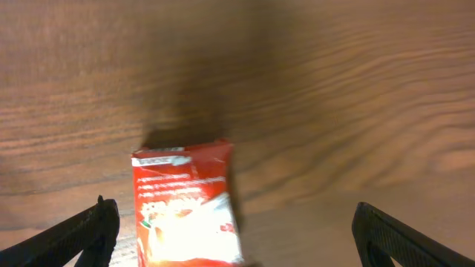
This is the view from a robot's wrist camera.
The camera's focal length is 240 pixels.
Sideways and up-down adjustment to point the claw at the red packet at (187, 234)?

0.031 m left, 0.055 m down.

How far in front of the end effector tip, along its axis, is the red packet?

0.043 m.

